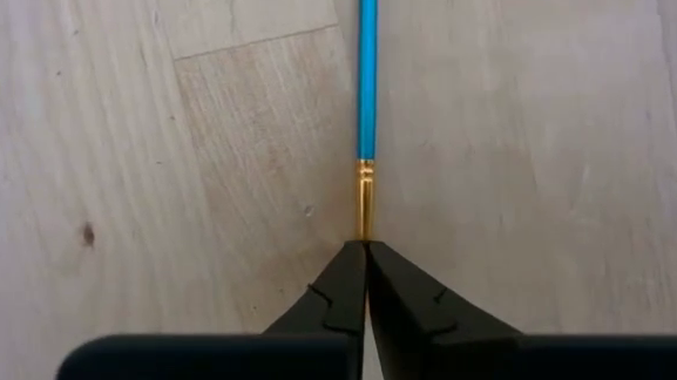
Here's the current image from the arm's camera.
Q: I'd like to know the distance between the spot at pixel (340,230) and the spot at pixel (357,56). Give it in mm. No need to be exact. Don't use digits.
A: Fifty-two millimetres
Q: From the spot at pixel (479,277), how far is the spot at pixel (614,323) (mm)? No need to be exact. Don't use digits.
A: Forty-nine millimetres
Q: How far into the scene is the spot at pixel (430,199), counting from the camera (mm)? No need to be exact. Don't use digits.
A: One hundred sixteen millimetres
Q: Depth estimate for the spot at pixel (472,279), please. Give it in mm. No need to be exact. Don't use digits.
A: One hundred nineteen millimetres
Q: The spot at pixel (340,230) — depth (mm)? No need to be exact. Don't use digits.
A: One hundred fourteen millimetres
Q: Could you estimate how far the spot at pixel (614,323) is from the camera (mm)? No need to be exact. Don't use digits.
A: One hundred twenty-five millimetres
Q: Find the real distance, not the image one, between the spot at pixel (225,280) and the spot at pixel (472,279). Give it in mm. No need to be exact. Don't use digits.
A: Seventy-five millimetres
